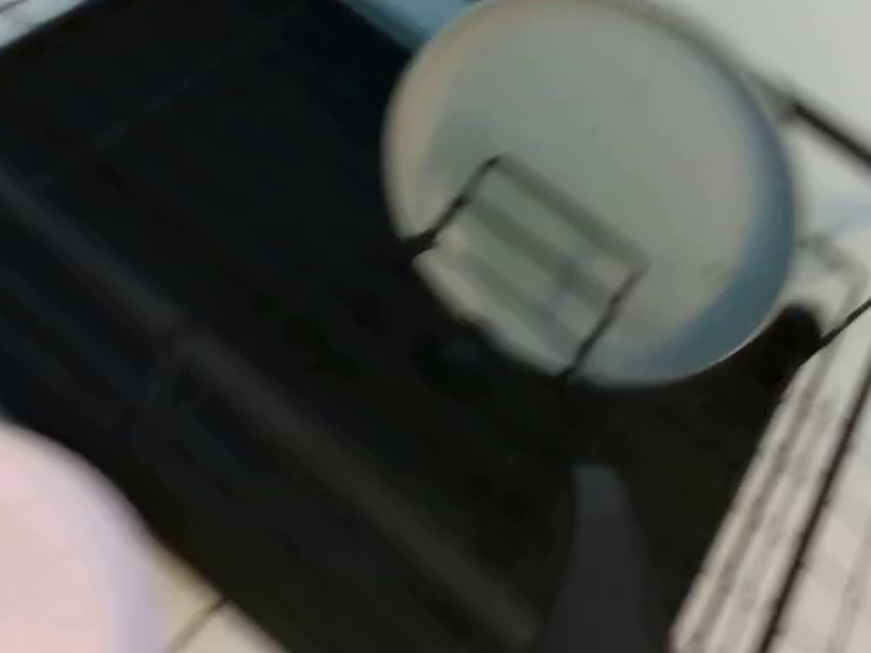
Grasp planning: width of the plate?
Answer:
0.20 meters
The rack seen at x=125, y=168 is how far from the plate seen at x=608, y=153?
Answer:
0.23 meters
